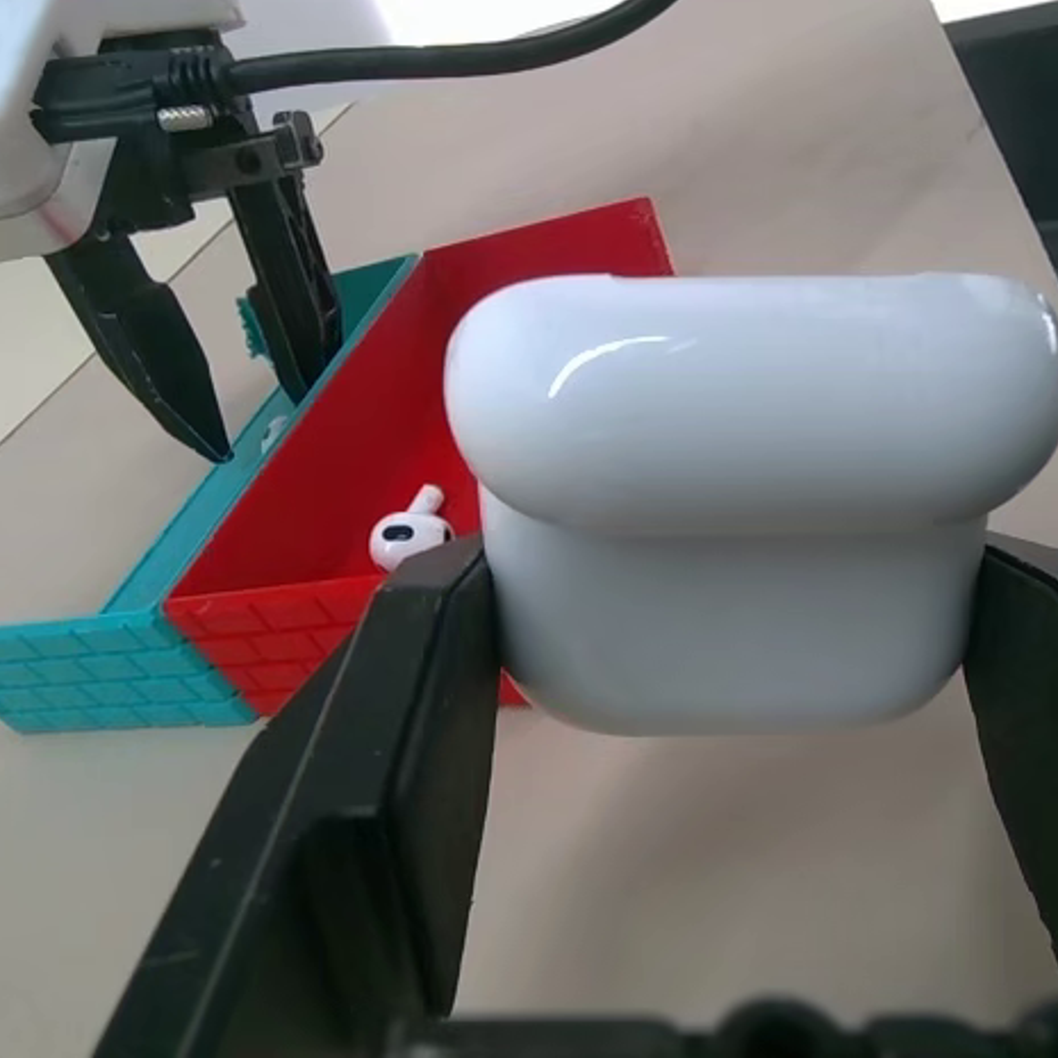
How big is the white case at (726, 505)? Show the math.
Actual size ≈ 4.6 cm
Edges: (481, 507), (1002, 503)
Size in the image = √((1002 - 481)² + (507 - 503)²) = 521 px
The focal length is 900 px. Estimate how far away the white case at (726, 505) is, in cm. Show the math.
Depth = focal length × actual size / size in the image = 900 × 4.6 / 521 = 7.9 cm
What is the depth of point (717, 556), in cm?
8.3
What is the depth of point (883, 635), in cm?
8.7
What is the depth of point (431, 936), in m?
0.068
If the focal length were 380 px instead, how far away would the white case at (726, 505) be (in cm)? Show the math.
Depth = focal length × actual size / size in the image = 380 × 4.6 / 521 = 3.4 cm
